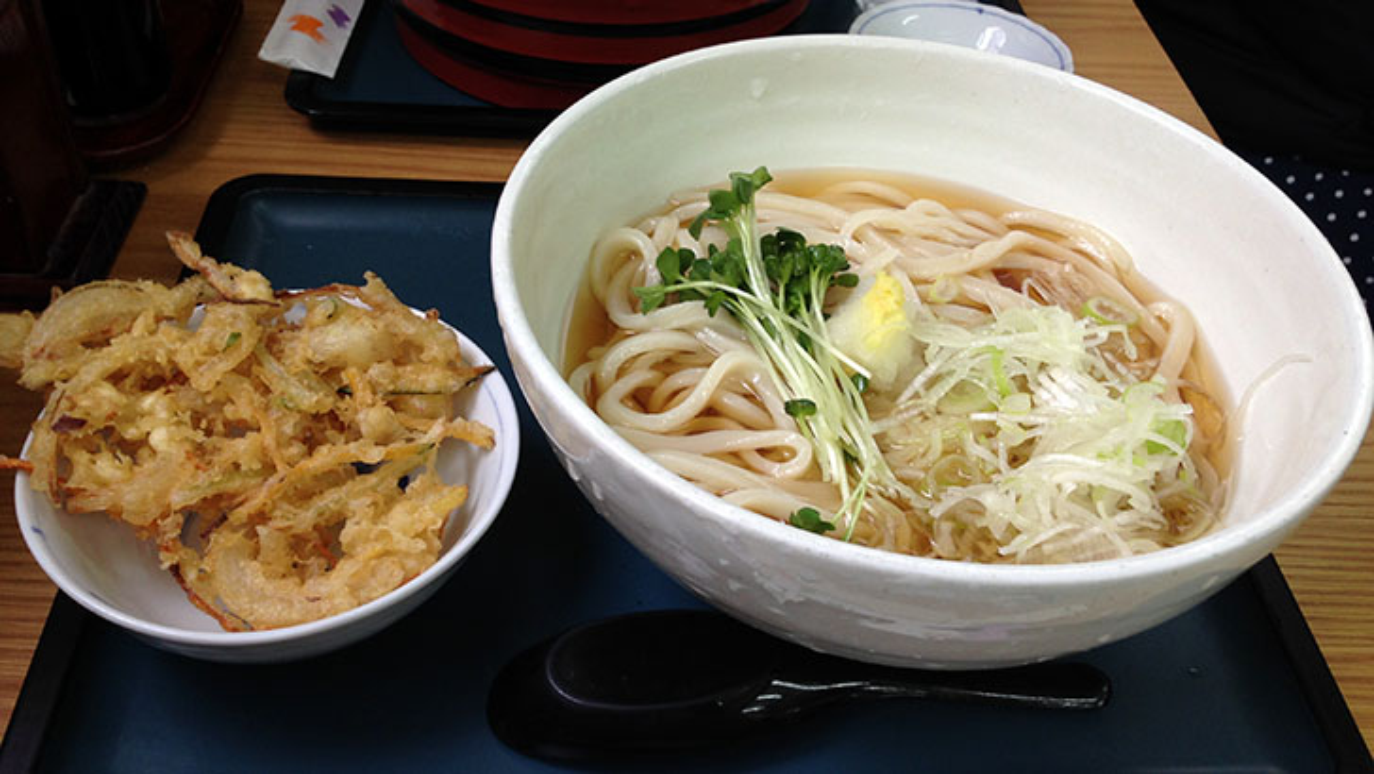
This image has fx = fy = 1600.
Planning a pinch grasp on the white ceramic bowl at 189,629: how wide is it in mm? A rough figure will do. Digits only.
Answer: 111
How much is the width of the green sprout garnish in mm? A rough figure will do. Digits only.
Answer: 33
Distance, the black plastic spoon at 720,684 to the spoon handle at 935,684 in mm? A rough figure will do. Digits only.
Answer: 53
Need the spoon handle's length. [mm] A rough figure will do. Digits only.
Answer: 90
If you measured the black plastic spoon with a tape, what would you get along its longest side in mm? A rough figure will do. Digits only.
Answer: 149
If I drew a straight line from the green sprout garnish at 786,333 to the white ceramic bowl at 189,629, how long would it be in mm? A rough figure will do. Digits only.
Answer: 169
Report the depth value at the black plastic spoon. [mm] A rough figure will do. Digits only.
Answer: 387
